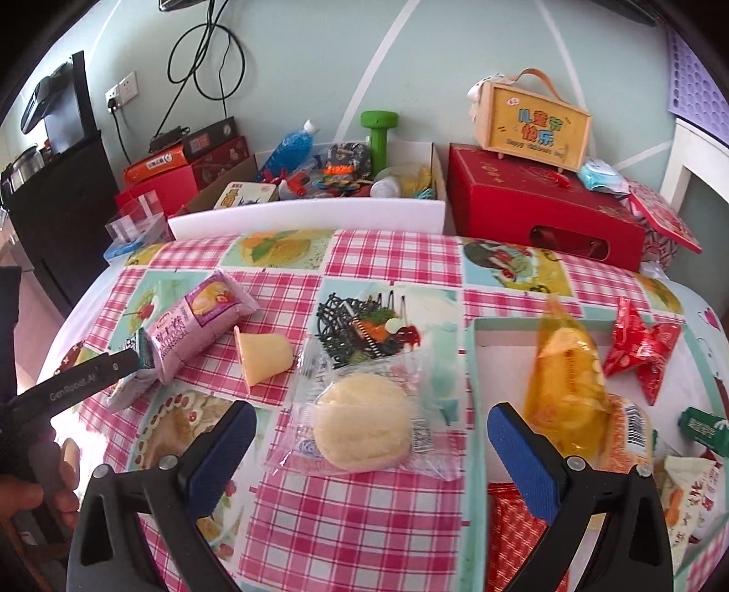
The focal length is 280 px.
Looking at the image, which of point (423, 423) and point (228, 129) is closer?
point (423, 423)

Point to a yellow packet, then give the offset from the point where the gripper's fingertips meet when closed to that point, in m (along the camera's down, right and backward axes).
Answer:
(565, 392), offset (0.005, 0.114, -0.002)

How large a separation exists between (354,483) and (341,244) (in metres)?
0.218

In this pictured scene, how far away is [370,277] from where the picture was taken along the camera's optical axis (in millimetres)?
249

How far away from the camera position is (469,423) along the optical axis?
0.169 m

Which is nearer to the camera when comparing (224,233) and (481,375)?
(481,375)

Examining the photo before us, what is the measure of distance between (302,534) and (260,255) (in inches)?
10.02

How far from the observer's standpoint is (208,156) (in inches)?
16.56

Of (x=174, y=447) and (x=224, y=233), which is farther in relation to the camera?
(x=224, y=233)

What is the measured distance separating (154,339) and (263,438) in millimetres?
130

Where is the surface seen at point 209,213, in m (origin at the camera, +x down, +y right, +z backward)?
(-0.151, -0.224, -0.328)

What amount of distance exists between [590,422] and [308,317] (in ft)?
0.727

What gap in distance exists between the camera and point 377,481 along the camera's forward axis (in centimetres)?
14.9

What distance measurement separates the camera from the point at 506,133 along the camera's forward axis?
0.362m

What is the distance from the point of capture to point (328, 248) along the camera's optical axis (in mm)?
273

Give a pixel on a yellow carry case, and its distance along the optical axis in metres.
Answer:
[532,123], 0.332 metres

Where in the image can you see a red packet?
[643, 350]

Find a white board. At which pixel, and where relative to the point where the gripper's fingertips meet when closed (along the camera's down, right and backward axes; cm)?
(310,213), offset (-16.4, -7.2, -18.4)

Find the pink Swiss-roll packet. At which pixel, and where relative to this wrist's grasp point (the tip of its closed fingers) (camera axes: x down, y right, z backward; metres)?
(196, 328), offset (-0.031, -0.140, -0.066)

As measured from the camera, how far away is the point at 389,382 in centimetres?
15.4

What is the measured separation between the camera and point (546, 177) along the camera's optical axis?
35.7 cm

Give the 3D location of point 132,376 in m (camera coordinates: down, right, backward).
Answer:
(0.046, -0.194, -0.166)

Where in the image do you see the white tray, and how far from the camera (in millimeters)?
(501, 339), 197 millimeters
